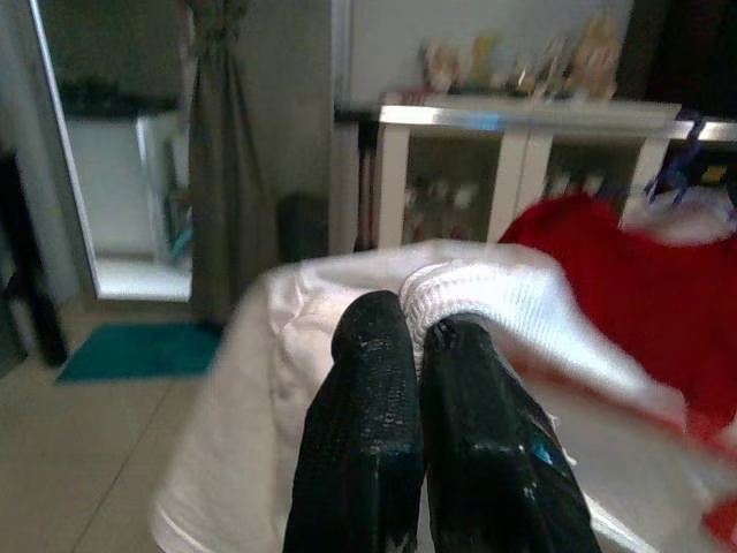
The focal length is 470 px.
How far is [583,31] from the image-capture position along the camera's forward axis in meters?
1.135

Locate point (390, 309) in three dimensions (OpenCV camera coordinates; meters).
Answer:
(0.003, 0.006, 0.084)

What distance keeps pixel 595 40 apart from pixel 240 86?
88.9 centimetres

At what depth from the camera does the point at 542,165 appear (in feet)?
3.644

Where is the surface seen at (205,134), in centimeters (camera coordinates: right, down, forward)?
(-43.8, -37.5, 120.1)

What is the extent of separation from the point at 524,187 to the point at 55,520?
1.250m

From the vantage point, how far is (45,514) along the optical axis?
0.938m

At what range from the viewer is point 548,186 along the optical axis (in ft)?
3.890

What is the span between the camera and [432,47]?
115.7 cm

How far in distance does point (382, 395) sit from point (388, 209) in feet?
3.534

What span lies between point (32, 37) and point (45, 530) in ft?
3.877

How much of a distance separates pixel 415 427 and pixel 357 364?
13 millimetres

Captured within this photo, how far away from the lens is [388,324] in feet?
0.256

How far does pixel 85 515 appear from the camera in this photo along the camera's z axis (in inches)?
37.06

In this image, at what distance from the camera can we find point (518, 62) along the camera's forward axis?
46.21 inches

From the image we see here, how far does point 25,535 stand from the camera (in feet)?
2.968

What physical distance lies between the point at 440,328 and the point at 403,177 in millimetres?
1050

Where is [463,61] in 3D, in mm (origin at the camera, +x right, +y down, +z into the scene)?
(226, -549, 1170)
